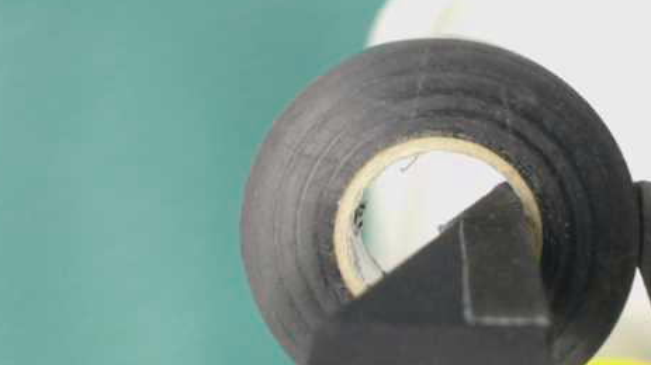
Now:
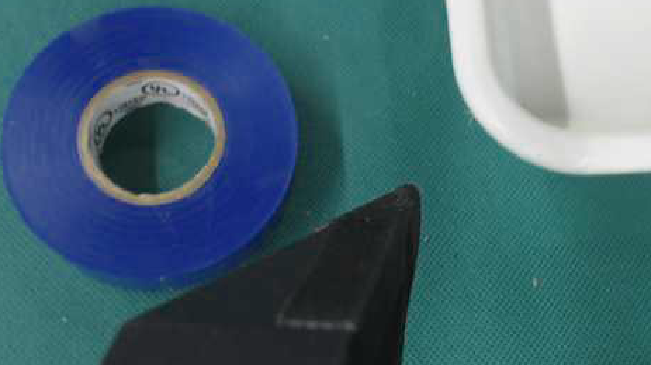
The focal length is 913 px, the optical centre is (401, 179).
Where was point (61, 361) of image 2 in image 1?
out of view
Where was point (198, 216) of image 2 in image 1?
out of view
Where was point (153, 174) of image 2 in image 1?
out of view
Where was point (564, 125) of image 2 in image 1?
out of view
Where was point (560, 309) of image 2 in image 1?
out of view
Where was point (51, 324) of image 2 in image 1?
out of view
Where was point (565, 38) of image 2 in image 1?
out of view
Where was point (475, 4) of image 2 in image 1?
out of view
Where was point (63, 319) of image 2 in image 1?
out of view
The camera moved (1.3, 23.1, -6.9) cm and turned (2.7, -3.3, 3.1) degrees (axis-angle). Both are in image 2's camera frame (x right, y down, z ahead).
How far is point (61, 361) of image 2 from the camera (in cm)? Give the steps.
In image 1: out of view, so can't triangulate
Depth ≈ 23.6 cm
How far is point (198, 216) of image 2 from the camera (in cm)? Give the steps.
In image 1: out of view, so can't triangulate
Depth ≈ 23.4 cm
